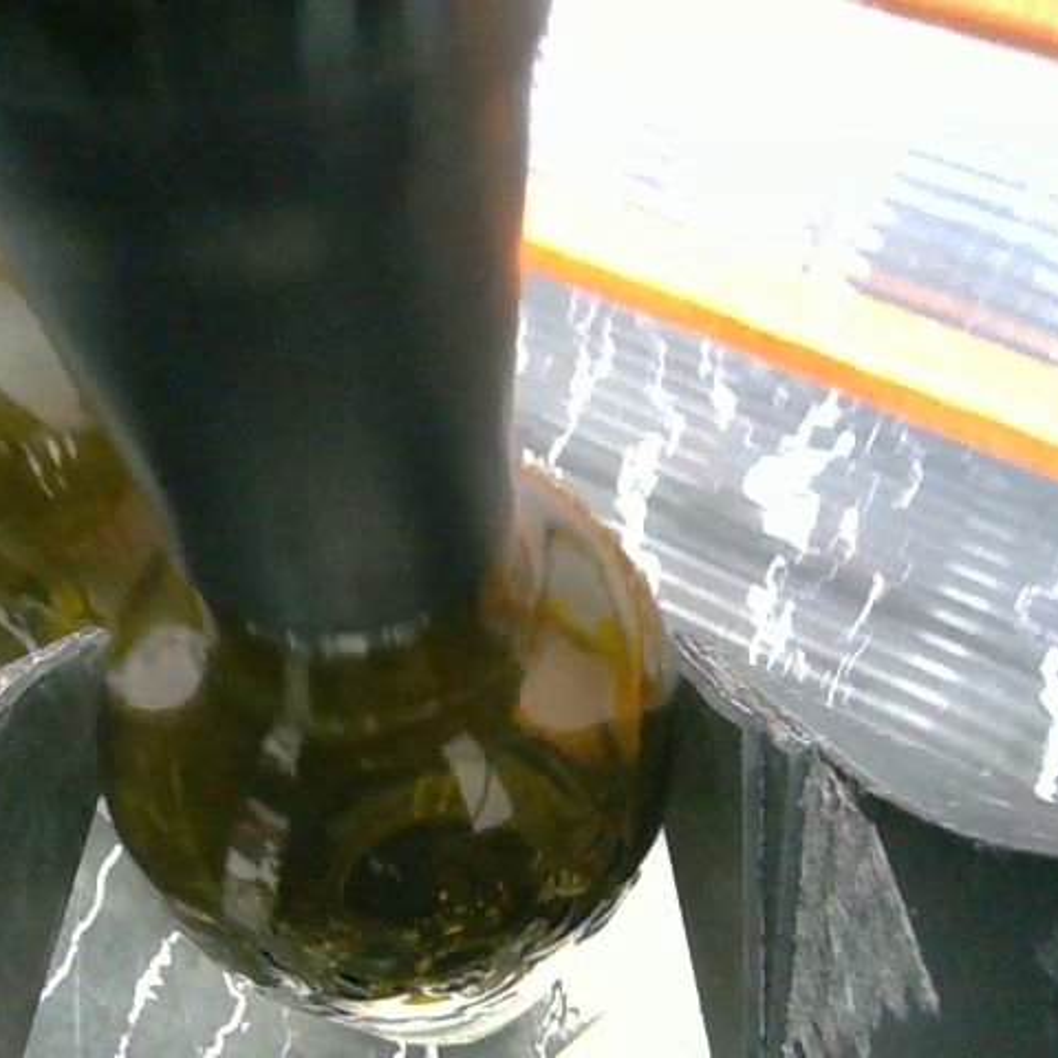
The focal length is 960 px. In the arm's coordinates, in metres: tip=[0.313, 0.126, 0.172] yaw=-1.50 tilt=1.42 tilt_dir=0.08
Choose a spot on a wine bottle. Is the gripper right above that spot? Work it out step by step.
Wine bottle: at (241, 164)
Where the gripper would land: (436, 875)
Offset right in the picture ≈ 0.003 m
Offset up in the picture ≈ -0.019 m (measured parallel to the ground, though from here the point appears above the landing spot)
Picture right, in the arm's axes = (cos(yaw), sin(yaw)) = (cos(-1.50), sin(-1.50)) = (0.071, -0.997)
Picture up, in the arm's axes = (-sin(yaw), cos(yaw)) = (0.997, 0.071)
Move = offset right · picture right + offset up · picture up = 0.003 · (0.071, -0.997) + (-0.019) · (0.997, 0.071) = (-0.019, -0.004) m
New position = tip + move = (0.313, 0.126) + (-0.019, -0.004) = (0.294, 0.122) m
Length of the move = √((-0.019)² + (-0.004)²) = 0.019 m
Lined up (within 0.02 m)? 0.019 < 0.02, so yes
